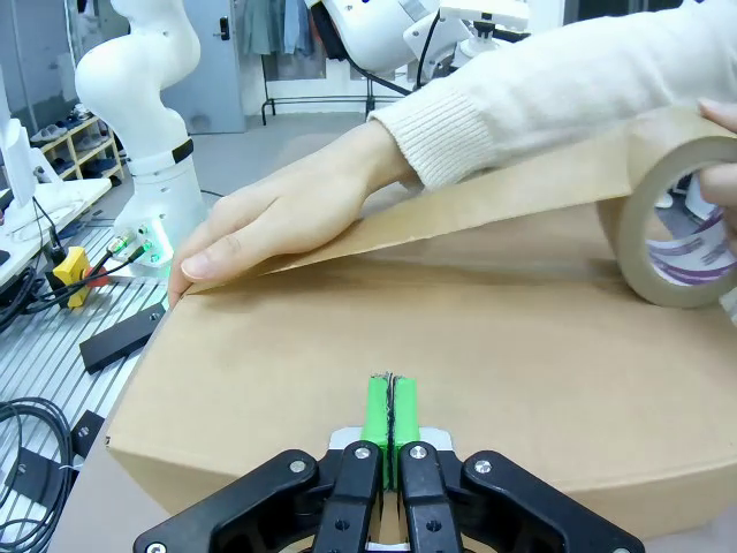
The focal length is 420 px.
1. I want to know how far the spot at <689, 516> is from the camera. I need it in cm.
The camera is 16.4 cm from the spot at <689, 516>.
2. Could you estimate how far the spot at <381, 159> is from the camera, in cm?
The depth is 23.3 cm.
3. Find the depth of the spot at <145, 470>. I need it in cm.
I'd estimate 15.5 cm.
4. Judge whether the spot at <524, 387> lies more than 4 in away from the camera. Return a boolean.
True
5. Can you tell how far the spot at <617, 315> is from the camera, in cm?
20.7 cm or so.
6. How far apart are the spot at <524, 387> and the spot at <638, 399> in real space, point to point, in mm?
Estimated: 59 mm.
